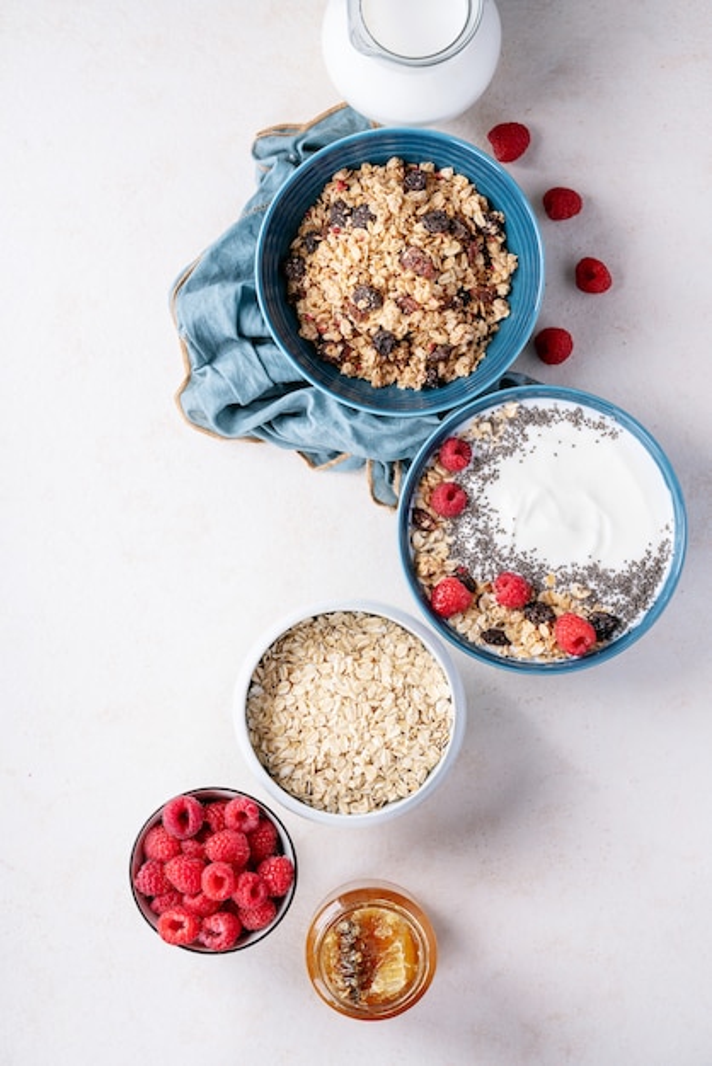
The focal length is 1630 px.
3D dist the white ceramic bowl at x=304, y=714 to the blue bowl with yogurt at x=542, y=528 = 0.161 meters
the white ceramic bowl at x=304, y=714 observed depth = 0.872 meters
the blue bowl with yogurt at x=542, y=528 depth estimate = 0.863 meters
measured depth of the blue linen napkin = 0.892 meters
distance from point x=566, y=853 to the small glass bowl at x=281, y=848 = 0.177 meters
the blue ceramic bowl at x=658, y=479 observed depth = 0.866 meters
the blue linen napkin at x=251, y=355–the blue ceramic bowl at x=658, y=479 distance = 0.230 meters
